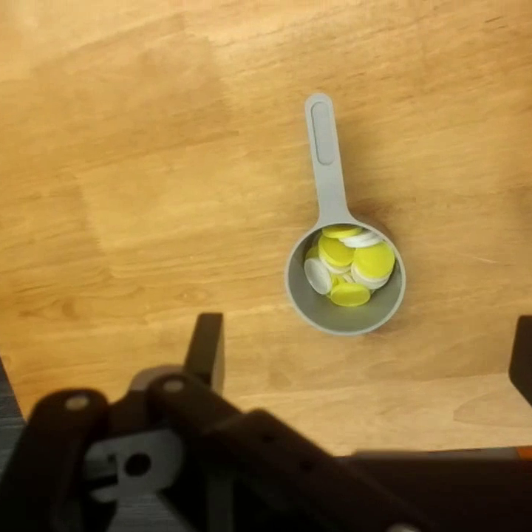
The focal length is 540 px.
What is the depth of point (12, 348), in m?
0.55
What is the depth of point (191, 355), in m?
0.13
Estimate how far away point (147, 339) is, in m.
0.51
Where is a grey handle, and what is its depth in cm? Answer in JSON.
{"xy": [319, 109], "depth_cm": 35.8}
